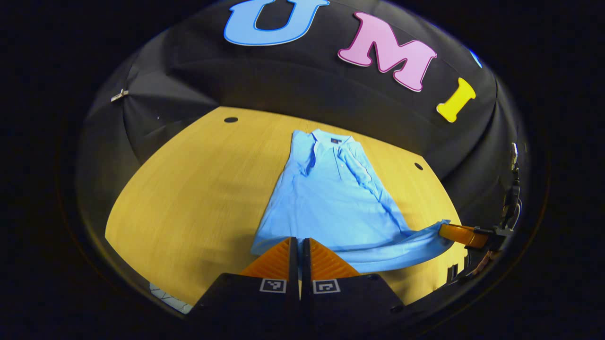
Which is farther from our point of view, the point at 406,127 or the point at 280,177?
the point at 406,127

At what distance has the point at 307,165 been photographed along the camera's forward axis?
1.235 ft

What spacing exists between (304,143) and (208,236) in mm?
374

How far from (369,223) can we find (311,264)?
0.24 metres

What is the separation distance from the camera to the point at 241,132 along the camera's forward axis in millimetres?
439

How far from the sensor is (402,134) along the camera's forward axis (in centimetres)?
60.5

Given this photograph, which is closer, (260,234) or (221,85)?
(260,234)

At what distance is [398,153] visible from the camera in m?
0.62

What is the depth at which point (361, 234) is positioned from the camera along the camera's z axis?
259 mm

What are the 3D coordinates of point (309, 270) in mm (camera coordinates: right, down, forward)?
(2, 72, 81)

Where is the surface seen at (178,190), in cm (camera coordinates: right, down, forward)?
(-26.4, 4.2, 23.3)

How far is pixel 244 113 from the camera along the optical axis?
21.50 inches

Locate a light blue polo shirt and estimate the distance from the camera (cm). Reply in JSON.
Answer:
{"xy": [331, 198], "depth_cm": 31.4}

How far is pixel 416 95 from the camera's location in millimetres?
400

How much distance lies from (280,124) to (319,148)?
190 millimetres

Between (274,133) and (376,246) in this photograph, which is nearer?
(376,246)

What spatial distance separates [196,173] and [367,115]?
0.62 meters

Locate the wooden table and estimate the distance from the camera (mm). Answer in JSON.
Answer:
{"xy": [189, 198], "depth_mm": 232}

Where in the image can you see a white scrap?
(165, 295)

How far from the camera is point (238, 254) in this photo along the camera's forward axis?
18.8 centimetres
